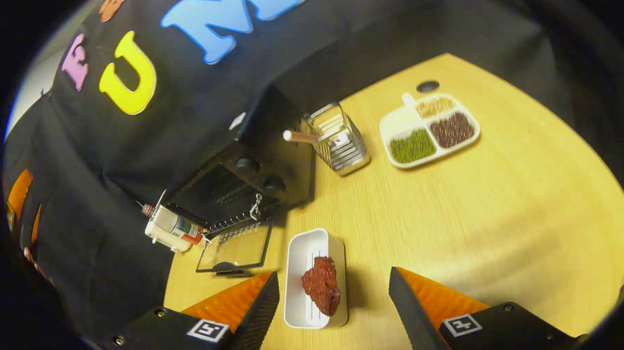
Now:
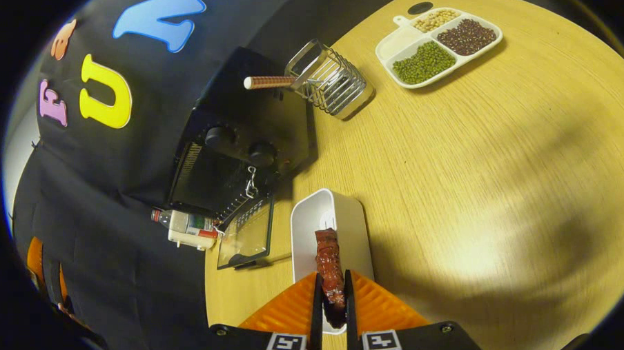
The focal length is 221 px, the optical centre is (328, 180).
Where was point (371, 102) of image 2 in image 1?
[365, 167]
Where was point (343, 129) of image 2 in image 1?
[339, 183]
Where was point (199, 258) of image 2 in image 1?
[168, 258]
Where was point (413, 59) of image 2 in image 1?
[406, 141]
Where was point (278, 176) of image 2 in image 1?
[278, 206]
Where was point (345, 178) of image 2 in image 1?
[334, 221]
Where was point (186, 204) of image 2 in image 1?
[182, 208]
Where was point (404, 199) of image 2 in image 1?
[375, 243]
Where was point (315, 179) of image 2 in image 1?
[308, 216]
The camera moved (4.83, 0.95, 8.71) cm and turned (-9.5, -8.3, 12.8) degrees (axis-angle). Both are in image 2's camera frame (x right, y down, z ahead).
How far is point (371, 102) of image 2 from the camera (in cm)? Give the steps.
In image 1: (365, 167)
Lens distortion: too large to triangulate
Depth by eye ≈ 27.1 cm
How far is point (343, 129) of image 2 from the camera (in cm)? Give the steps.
In image 1: (339, 183)
Lens distortion: too large to triangulate
Depth by eye ≈ 29.7 cm
